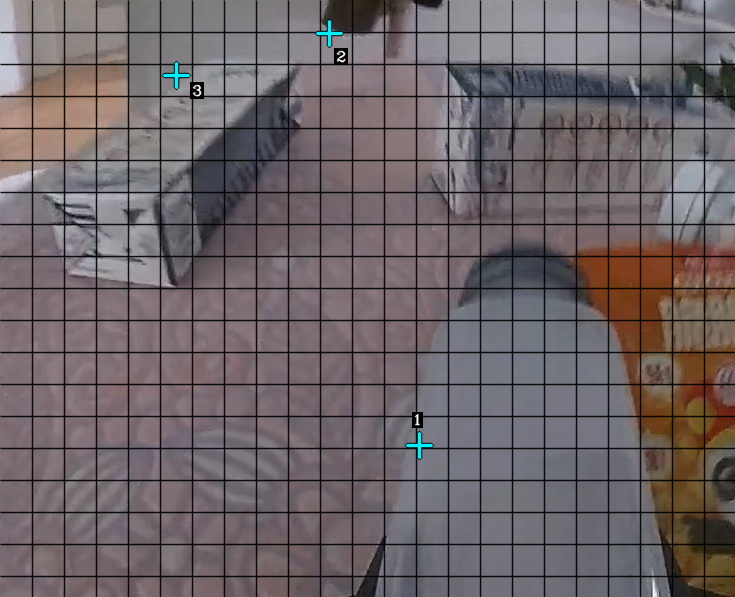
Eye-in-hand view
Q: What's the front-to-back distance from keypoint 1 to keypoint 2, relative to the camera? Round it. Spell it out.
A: one hundred forty-eight centimetres
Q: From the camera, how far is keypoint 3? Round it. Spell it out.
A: one hundred fifty-nine centimetres
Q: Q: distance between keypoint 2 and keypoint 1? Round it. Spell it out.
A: one hundred sixty-eight centimetres
